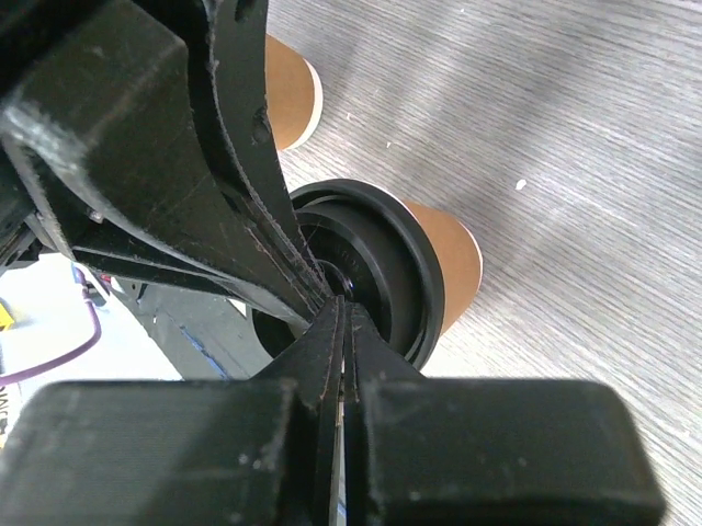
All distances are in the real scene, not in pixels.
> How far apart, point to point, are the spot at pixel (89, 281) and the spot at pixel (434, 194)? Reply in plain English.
Going straight from the spot at pixel (89, 281) to the spot at pixel (434, 194) covers 42.4cm.
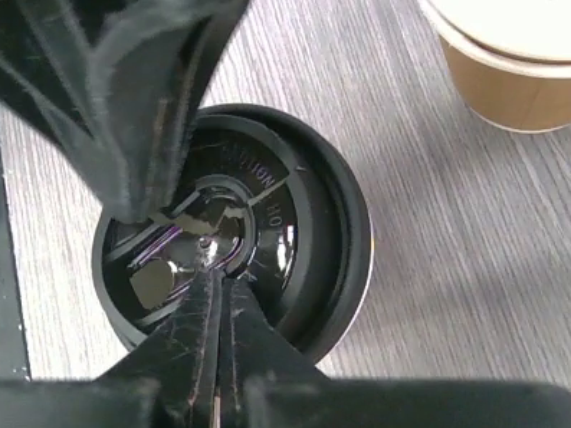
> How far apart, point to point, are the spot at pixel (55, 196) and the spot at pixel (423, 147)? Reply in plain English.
Going straight from the spot at pixel (55, 196) to the spot at pixel (423, 147) covers 19.6cm.
